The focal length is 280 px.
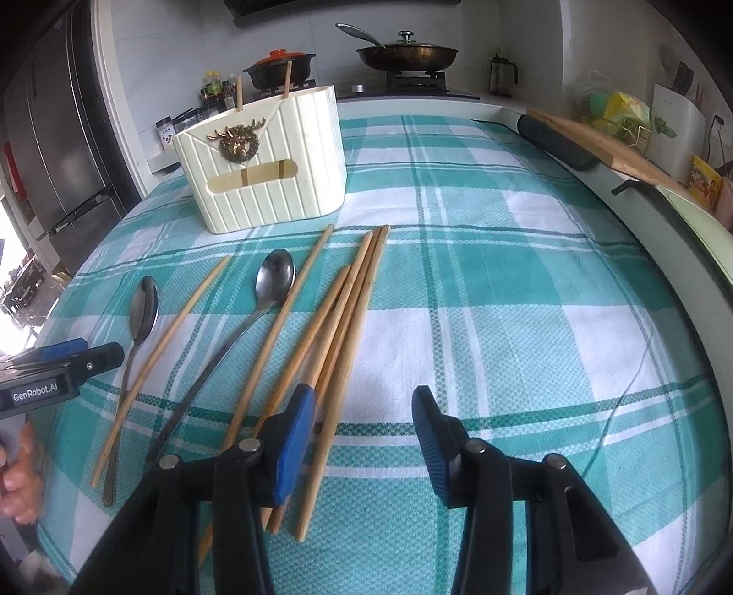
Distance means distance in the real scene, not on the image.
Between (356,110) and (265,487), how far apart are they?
2.340 feet

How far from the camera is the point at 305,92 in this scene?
0.822 ft

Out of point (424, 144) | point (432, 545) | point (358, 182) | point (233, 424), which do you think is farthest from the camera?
point (424, 144)

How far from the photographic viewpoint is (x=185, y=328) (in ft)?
0.622

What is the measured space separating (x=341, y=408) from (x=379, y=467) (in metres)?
0.037

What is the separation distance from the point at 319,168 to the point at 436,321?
0.564 ft

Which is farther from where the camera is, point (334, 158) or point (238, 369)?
point (334, 158)

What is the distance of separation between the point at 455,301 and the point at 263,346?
0.421ft

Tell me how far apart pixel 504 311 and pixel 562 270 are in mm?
82

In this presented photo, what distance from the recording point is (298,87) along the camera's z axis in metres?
0.689

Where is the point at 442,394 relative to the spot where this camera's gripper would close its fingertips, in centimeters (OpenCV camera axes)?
(4.1, 0.5, 1.2)

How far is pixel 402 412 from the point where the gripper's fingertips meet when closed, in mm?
24

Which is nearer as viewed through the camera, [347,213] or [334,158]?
[334,158]

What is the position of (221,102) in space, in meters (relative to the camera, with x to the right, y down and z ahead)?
(-0.578, -0.883, 0.797)

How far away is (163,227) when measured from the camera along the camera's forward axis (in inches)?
12.80

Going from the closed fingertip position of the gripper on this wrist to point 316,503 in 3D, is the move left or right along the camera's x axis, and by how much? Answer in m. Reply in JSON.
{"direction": "left", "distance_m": 0.022}

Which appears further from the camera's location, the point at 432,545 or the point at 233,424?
the point at 233,424

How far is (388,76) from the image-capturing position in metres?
0.646

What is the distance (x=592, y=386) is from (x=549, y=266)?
10.9cm

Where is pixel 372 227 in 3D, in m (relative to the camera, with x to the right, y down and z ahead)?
(0.009, -0.079, 0.243)

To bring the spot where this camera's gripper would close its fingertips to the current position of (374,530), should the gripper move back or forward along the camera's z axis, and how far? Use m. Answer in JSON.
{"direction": "back", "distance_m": 0.030}

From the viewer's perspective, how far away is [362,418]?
0.137m

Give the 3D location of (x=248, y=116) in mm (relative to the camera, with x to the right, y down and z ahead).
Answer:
(-95, -168, 179)

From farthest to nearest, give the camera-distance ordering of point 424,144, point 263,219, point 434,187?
point 424,144
point 434,187
point 263,219

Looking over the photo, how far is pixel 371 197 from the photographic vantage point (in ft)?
0.924

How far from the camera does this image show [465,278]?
0.631ft

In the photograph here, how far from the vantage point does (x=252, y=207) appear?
0.826 ft
